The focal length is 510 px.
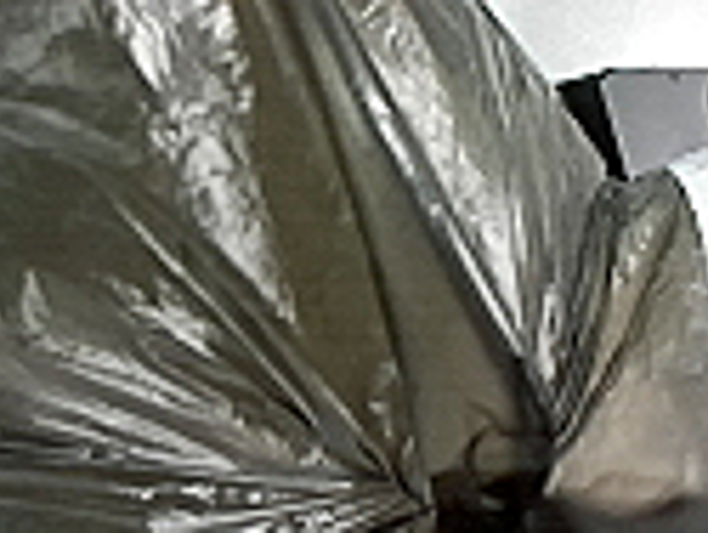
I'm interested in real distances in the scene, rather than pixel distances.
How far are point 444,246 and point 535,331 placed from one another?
3.0 centimetres

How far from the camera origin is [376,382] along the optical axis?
4.85 inches

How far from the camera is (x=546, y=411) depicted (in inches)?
4.78

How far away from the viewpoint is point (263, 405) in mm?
130

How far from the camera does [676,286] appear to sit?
0.422 feet

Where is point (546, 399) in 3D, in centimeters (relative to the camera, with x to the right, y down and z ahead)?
(4.7, 3.2, 12.1)

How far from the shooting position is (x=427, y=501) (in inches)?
5.01

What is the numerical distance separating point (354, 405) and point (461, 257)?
1.76 inches

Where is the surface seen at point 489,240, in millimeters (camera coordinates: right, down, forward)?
(33, -6, 123)

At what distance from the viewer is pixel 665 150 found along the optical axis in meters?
0.528

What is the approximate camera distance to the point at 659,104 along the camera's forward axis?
0.539 meters

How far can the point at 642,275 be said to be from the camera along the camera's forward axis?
0.421 feet

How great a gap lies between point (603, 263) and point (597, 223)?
12 millimetres
